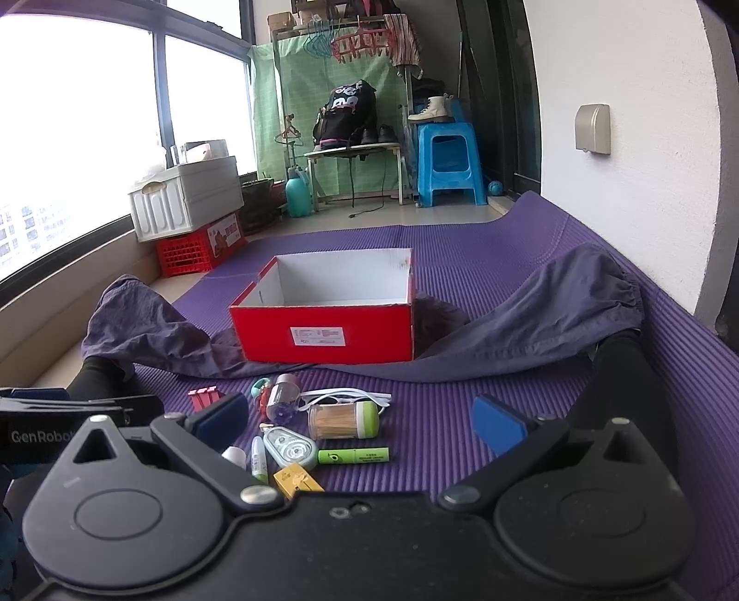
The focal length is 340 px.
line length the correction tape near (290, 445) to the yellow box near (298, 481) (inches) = 2.8
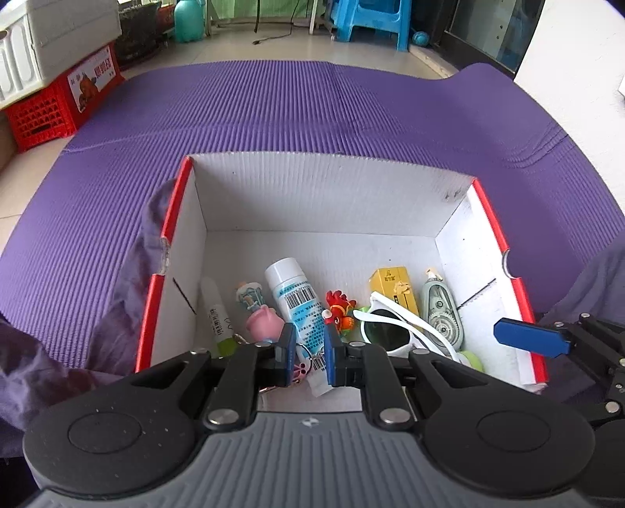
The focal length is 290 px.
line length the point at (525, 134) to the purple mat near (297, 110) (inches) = 21.4
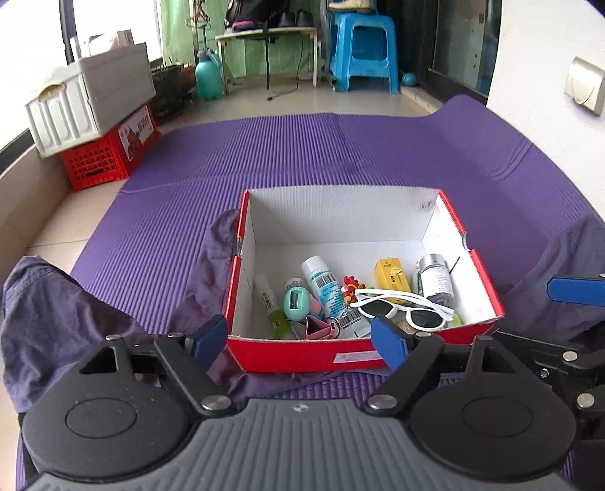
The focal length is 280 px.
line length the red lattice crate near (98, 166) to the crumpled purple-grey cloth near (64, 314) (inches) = 24.4
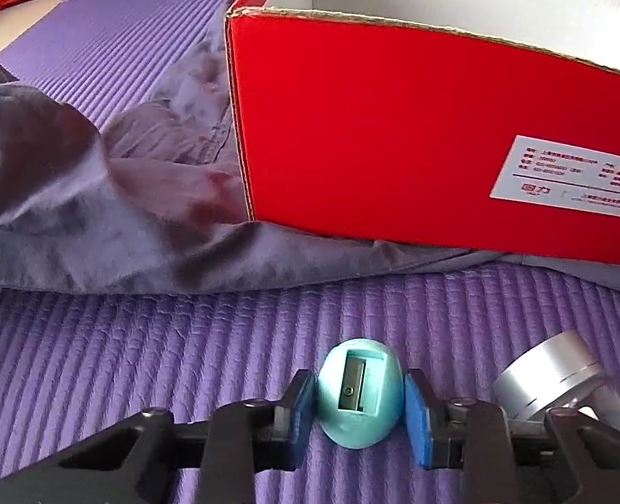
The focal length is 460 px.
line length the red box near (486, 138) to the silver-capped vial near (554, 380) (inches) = 3.3
